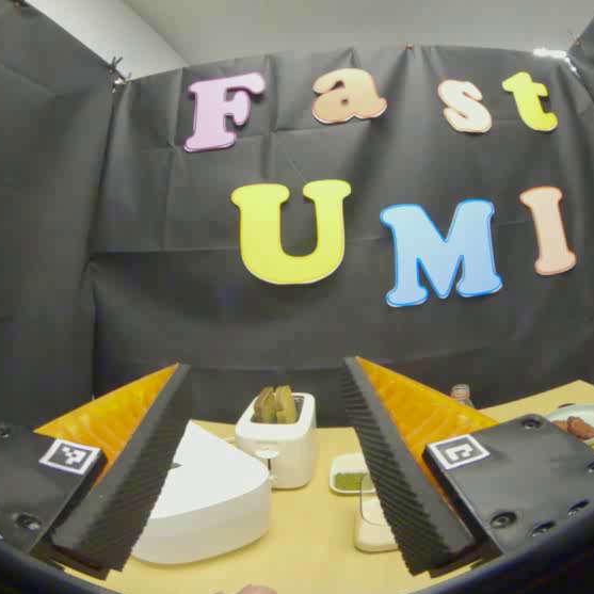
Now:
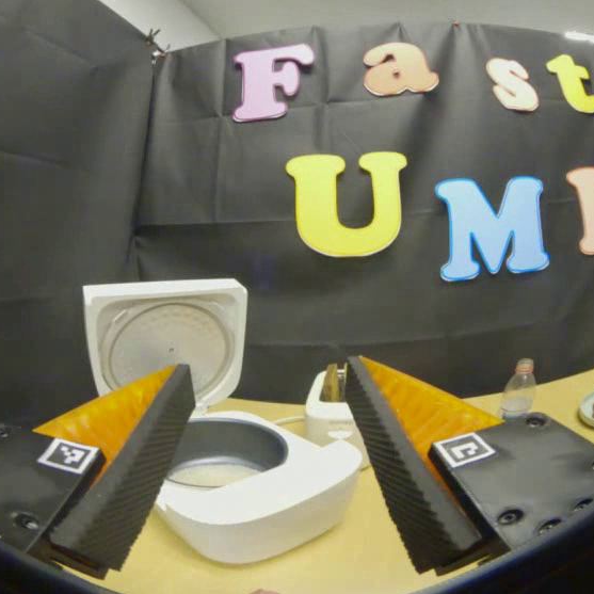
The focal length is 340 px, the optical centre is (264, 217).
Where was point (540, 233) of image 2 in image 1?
[491, 255]
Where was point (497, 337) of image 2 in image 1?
[448, 361]
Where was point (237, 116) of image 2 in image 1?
[188, 146]
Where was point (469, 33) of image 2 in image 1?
[423, 56]
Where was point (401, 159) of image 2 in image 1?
[345, 187]
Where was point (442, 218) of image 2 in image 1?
[387, 244]
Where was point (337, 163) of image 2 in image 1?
[281, 192]
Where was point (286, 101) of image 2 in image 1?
[235, 131]
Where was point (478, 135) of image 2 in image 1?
[426, 160]
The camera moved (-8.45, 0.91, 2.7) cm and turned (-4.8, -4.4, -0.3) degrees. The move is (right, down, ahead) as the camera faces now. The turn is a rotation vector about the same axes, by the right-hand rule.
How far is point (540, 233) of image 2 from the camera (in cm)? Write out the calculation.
In image 1: (491, 255)
Lens distortion: too large to triangulate
Depth by eye: about 75.3 cm
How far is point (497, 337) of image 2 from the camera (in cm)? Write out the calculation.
In image 1: (448, 361)
Lens distortion: too large to triangulate
Depth by eye: about 73.6 cm
